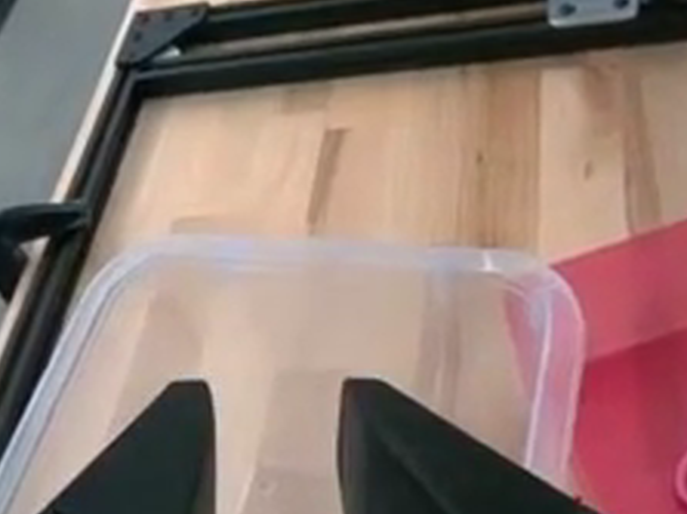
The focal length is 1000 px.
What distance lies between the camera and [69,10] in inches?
95.62

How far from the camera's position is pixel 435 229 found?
568mm

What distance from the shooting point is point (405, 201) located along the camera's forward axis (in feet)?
1.925

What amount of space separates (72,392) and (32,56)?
84.92 inches

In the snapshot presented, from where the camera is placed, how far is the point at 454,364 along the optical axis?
0.510 meters

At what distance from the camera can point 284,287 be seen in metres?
0.396

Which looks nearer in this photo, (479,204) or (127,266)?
(127,266)

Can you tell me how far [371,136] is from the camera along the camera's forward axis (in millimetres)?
625

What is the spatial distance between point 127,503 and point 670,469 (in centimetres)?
41.7

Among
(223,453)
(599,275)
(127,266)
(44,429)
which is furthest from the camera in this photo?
(223,453)

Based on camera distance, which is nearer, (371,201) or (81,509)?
(81,509)

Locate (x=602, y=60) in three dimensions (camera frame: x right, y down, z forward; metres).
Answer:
(0.151, -0.118, 0.623)

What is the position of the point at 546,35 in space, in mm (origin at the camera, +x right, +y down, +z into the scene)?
(120, -134, 627)

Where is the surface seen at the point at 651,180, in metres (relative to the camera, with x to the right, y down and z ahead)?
(0.160, -0.041, 0.558)

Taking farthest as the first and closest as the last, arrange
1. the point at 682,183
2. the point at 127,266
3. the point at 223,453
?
the point at 682,183 > the point at 223,453 > the point at 127,266

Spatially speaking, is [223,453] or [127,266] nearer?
[127,266]

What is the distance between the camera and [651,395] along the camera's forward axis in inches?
18.81

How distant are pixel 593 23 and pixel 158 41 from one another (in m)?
0.294

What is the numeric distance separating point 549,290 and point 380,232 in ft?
0.787

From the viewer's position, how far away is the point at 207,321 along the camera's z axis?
56.0 centimetres

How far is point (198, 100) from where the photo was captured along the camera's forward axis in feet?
2.244

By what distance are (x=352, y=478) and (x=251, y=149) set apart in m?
0.556

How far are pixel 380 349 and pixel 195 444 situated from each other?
1.441ft
